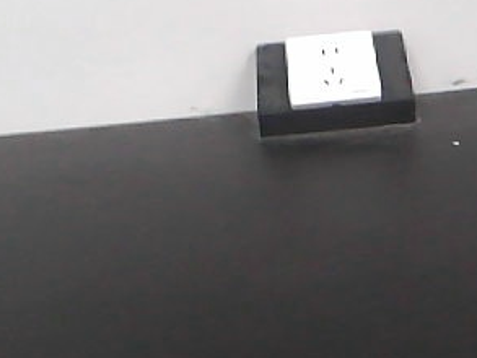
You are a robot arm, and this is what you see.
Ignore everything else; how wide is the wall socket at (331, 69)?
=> 3.4 in
